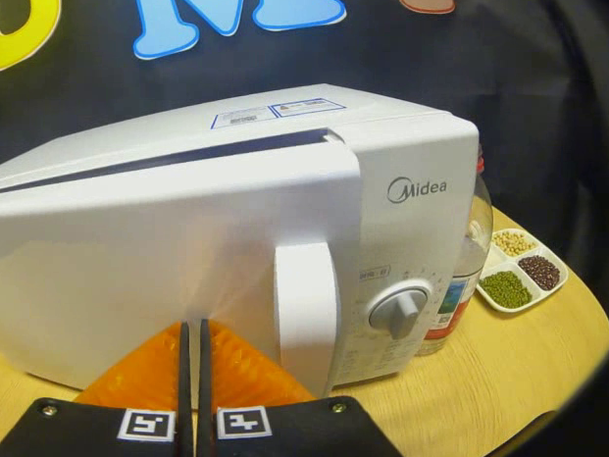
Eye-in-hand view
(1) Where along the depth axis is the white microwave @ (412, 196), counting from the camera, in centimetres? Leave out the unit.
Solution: 12.8
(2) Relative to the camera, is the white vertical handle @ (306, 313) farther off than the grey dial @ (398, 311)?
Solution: No.
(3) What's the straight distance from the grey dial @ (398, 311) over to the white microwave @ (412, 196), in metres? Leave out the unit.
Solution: 0.074
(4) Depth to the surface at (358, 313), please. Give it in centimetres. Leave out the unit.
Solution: 16.9
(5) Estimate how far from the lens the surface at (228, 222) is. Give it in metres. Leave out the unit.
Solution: 0.107
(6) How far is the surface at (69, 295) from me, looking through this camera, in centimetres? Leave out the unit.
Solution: 12.5
